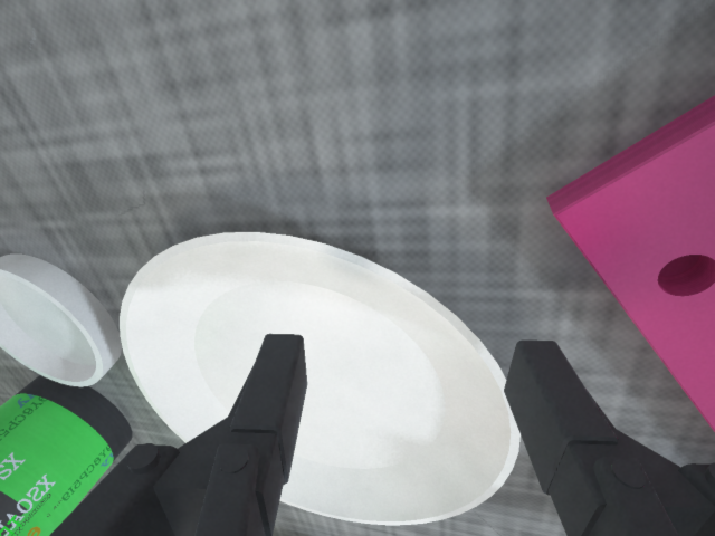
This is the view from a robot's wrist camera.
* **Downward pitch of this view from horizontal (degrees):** 54
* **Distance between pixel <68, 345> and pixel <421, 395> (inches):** 6.9
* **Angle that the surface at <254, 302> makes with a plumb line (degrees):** 90
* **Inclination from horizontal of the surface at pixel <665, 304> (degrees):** 0
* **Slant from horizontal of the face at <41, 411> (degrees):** 90
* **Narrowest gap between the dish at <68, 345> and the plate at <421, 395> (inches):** 0.7
